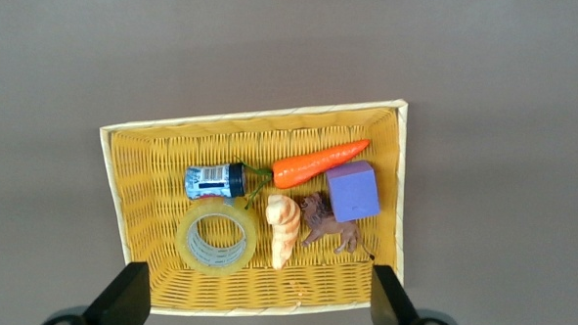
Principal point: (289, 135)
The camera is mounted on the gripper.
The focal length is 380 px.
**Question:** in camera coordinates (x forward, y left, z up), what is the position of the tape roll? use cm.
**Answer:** (54.2, 11.1, -18.0)

